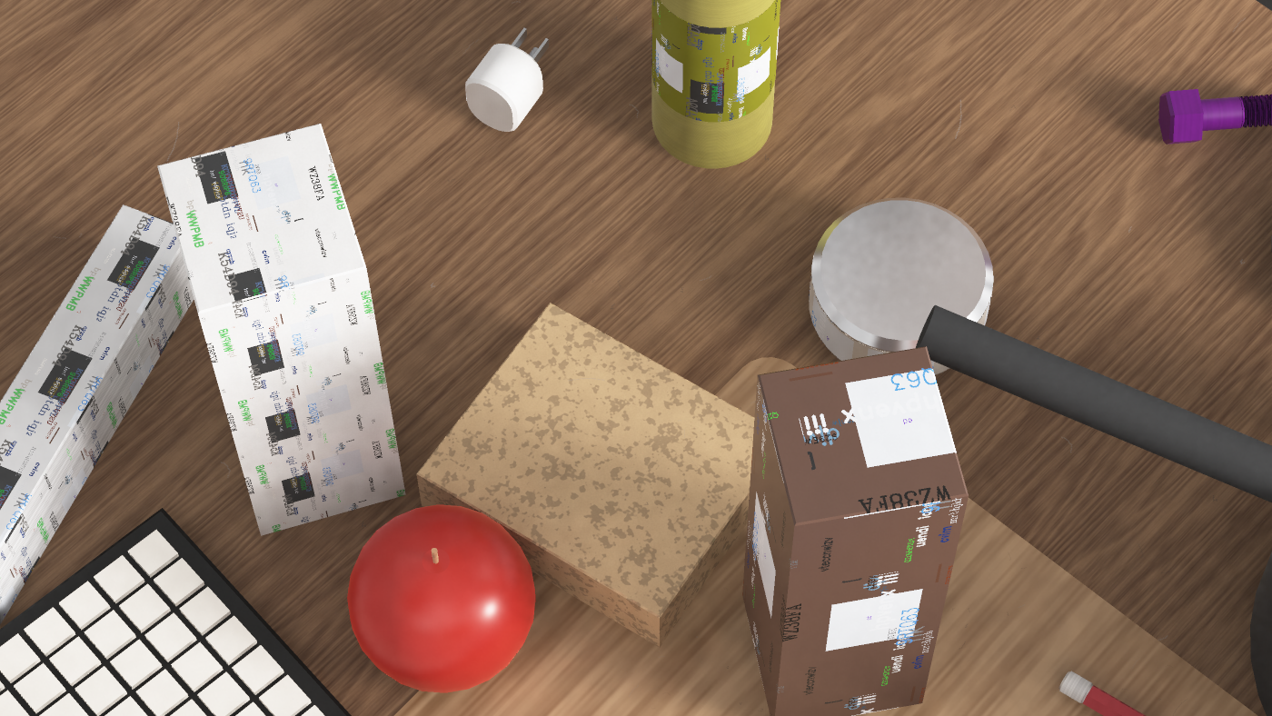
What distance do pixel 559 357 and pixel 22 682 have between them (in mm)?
279

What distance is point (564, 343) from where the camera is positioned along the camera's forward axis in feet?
4.100

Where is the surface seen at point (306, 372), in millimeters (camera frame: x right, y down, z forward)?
(-137, 6, 1130)

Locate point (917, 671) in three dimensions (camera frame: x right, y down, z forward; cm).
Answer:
(12.0, 13.4, 116.2)

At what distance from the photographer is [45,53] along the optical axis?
1.375 m

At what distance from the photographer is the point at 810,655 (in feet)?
3.690

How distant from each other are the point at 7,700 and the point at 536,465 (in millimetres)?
252

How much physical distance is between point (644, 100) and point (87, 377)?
31.5 centimetres

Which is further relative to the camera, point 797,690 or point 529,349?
point 529,349

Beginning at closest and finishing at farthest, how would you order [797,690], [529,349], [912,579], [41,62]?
[912,579] < [797,690] < [529,349] < [41,62]

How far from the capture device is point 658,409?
4.044 ft

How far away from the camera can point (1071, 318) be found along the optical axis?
129.4 cm

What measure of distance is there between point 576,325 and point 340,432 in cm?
13.4

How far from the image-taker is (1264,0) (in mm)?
2550

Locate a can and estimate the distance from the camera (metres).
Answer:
(895, 276), 1.265 metres

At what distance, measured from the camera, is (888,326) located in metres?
1.252

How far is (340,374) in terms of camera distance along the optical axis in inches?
44.86

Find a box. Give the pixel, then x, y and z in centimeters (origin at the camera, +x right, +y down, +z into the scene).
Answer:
(287,325), at (-14.0, -1.3, 109.4)

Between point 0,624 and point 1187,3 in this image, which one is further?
point 1187,3
